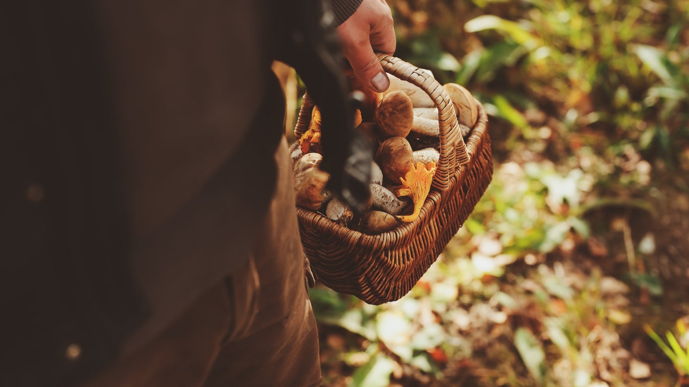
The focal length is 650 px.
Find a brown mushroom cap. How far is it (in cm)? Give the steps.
Location: (395, 115)
Edges: (392, 136), (397, 91)
Size in the image = sqrt((397 - 392)**2 + (136 - 91)**2) = 45 px
Physical size ~ 5.7 cm
Depth = focal length * physical size / size in the image = 650 * 5.7 / 45 = 82.3 cm
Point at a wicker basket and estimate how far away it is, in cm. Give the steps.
Location: (409, 240)
Edges: (342, 291), (477, 101)
Size in the image = sqrt((477 - 342)**2 + (291 - 101)**2) = 233 px
Physical size ~ 28.8 cm
Depth = focal length * physical size / size in the image = 650 * 28.8 / 233 = 80.3 cm
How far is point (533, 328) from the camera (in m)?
1.154
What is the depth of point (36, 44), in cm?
43.6
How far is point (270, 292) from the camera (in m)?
0.604
